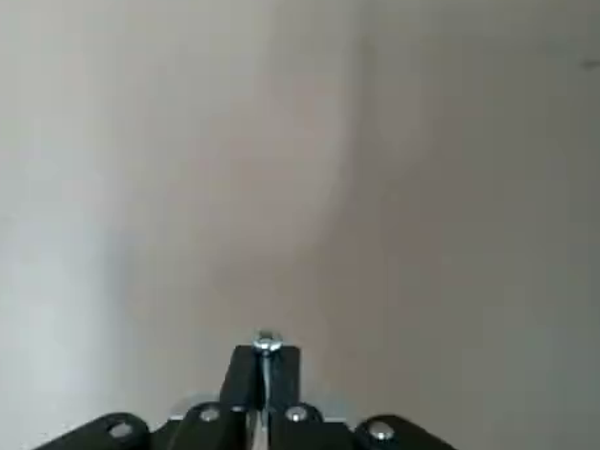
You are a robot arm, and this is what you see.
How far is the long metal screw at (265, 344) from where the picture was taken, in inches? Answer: 5.9 in
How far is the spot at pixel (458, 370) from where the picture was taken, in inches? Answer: 8.9 in
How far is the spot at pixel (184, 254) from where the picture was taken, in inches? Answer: 8.4 in
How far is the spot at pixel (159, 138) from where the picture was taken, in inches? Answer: 8.2 in
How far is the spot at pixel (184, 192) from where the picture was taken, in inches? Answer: 8.3 in
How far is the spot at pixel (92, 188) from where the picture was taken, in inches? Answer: 8.2 in
